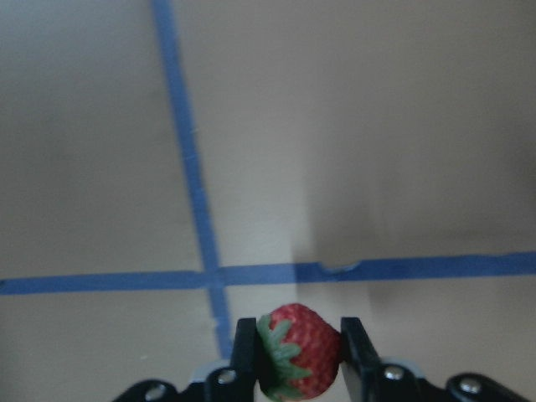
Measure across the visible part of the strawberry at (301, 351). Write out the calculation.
Physical size ≈ 2.6 cm
Edges: (267, 353), (339, 350)
Apparent size = sqrt((339 - 267)^2 + (353 - 350)^2) = 72 px
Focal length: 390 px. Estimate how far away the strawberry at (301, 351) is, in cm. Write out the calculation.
Distance from the camera = focal length * physical size / apparent size = 390 * 2.6 / 72 = 14.1 cm
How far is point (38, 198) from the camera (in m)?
0.21
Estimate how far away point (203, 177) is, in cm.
18.2
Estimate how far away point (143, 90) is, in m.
0.18
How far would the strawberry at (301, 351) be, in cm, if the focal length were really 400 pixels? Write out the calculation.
Distance from the camera = focal length * physical size / apparent size = 400 * 2.6 / 72 = 14.4 cm
